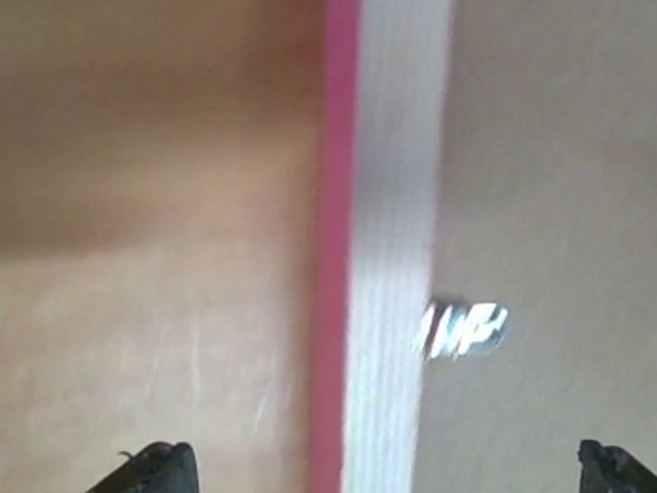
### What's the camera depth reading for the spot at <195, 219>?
12.7 cm

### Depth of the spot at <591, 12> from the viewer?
12.2 cm

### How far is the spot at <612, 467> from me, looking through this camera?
8.4 cm

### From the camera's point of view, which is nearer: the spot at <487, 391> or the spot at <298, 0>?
The spot at <298, 0>

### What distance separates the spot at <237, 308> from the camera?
13.5 cm

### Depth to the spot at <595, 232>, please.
13.8 cm

